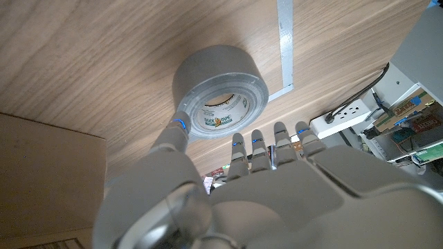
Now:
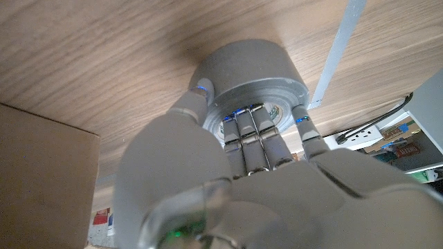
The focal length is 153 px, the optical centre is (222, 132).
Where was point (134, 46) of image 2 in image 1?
[115, 63]
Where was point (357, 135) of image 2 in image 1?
[345, 112]
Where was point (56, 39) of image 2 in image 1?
[61, 68]
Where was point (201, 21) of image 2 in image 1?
[160, 36]
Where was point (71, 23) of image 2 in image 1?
[69, 55]
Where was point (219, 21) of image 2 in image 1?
[174, 34]
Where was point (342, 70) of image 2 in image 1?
[300, 54]
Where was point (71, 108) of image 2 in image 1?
[80, 117]
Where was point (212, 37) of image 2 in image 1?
[173, 47]
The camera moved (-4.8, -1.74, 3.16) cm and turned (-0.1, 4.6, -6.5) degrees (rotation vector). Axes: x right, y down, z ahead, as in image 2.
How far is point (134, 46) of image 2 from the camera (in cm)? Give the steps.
Same point in image 1: (115, 63)
Lens distortion: small, but non-square pixels can throw off triangulation
Depth by eye ~ 12.3 cm
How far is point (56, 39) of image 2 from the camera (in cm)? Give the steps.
Same point in image 1: (61, 68)
Lens distortion: small, but non-square pixels can throw off triangulation
Depth by eye ~ 10.9 cm
